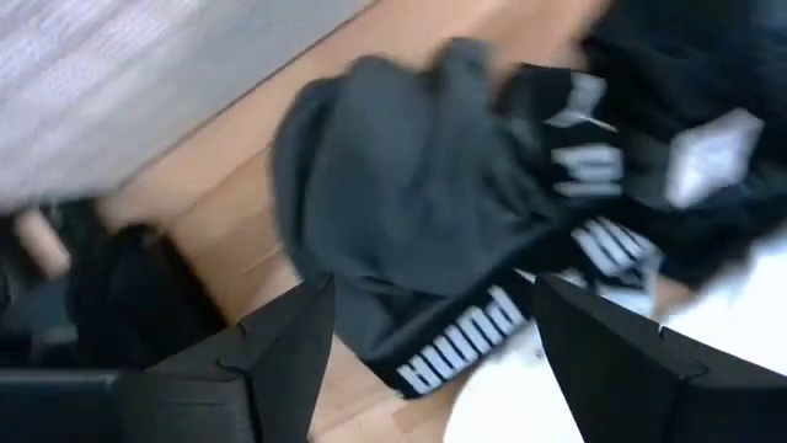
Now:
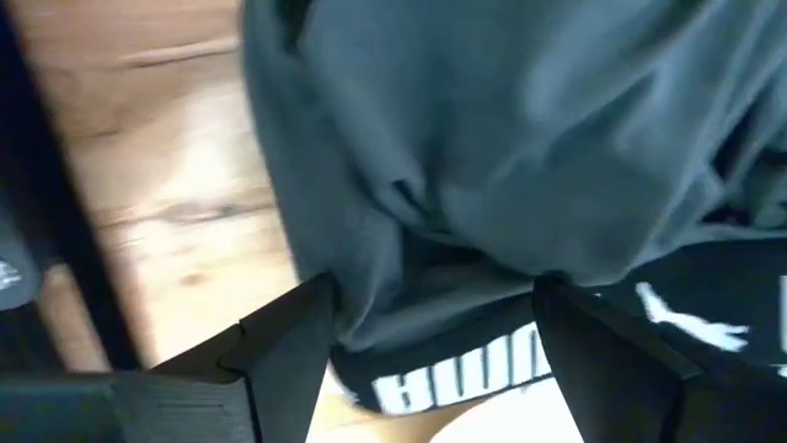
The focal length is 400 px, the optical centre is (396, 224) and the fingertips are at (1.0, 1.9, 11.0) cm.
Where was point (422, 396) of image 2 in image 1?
[430, 375]
